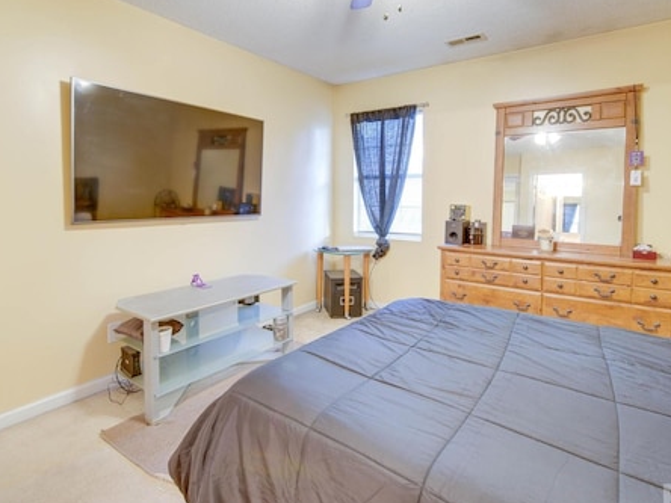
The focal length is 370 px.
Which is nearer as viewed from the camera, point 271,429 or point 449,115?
point 271,429

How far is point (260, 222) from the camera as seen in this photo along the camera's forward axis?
3628mm

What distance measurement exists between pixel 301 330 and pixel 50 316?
2027 millimetres

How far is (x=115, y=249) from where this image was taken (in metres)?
2.61

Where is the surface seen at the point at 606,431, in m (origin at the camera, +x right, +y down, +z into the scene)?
(0.75, 0.49, 1.10)

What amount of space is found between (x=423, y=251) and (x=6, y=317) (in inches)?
130

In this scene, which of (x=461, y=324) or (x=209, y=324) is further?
(x=209, y=324)

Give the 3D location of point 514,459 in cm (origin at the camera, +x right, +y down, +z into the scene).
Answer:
(44, 50, 99)

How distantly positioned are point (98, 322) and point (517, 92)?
3.78 m

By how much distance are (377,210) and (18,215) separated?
118 inches

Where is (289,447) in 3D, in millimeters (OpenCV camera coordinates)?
(-137, 573, 1192)

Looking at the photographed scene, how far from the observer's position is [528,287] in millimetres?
2975

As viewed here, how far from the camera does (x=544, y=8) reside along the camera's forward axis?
7.85ft

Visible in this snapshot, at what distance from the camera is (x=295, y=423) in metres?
1.21

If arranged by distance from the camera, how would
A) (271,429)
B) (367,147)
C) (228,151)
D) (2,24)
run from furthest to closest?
(367,147)
(228,151)
(2,24)
(271,429)

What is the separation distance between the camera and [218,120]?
302 centimetres

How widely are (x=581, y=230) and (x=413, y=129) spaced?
69.9 inches

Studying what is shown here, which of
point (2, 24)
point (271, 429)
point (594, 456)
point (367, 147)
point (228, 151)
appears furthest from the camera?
point (367, 147)

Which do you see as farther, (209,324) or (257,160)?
(257,160)

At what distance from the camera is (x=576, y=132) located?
2.99 m

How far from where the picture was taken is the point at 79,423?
7.56ft

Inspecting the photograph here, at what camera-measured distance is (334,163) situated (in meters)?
4.42

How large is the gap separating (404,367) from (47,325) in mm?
2207
